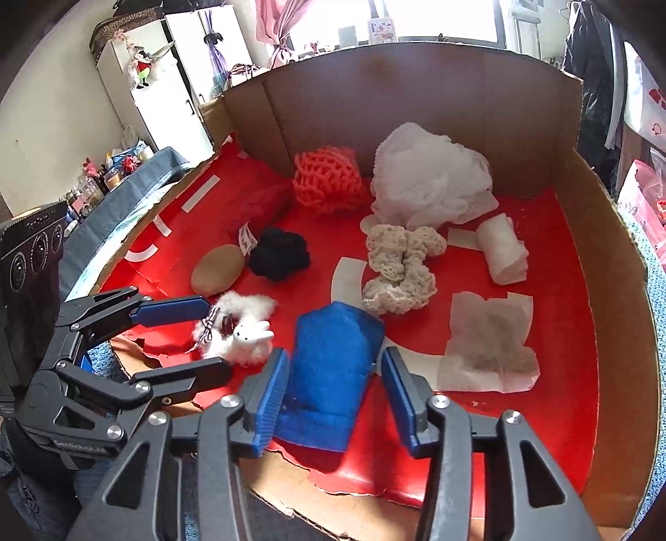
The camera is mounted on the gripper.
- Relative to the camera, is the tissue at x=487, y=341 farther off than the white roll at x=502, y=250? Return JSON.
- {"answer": false}
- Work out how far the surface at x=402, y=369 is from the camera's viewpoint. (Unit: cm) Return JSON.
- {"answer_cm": 9.8}
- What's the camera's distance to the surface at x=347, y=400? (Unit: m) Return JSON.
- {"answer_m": 0.109}
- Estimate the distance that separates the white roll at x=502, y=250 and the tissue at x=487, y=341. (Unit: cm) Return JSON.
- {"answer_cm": 6.4}
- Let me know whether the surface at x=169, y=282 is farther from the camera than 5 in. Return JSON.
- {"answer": true}
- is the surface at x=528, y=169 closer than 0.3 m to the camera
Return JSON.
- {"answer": true}
